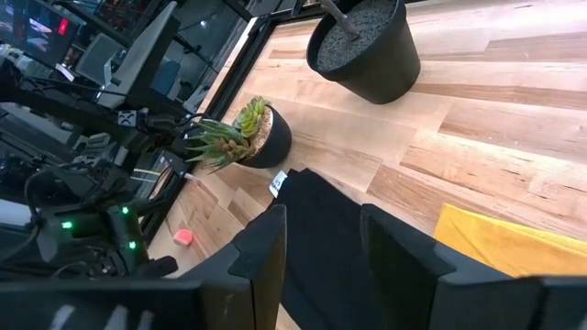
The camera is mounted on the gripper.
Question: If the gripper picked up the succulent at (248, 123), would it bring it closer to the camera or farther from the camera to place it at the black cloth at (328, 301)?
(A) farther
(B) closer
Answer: B

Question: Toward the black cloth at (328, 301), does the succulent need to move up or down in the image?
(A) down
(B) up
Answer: A

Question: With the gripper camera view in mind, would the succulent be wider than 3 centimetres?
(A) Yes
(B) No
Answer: A

